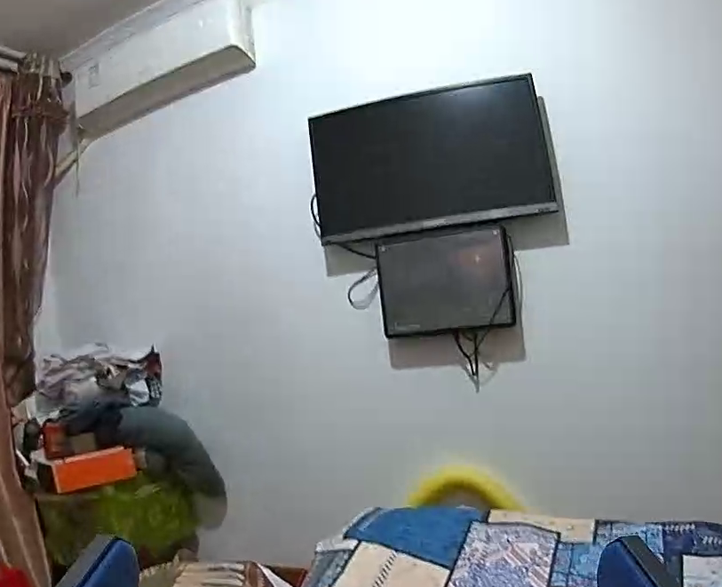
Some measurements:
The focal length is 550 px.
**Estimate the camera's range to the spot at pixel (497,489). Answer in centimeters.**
158.1 centimeters

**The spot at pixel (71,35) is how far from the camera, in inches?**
84.1 inches

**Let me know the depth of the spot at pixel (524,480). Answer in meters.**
1.559 meters

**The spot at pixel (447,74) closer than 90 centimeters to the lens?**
no

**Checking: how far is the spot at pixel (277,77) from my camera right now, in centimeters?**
191.2 centimeters

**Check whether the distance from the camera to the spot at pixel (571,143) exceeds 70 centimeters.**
yes

